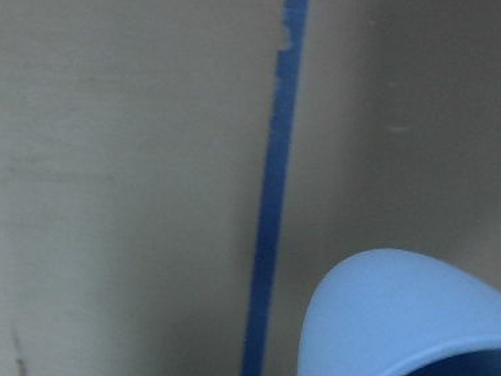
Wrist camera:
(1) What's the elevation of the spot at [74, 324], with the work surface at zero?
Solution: It's 0.0 inches up.
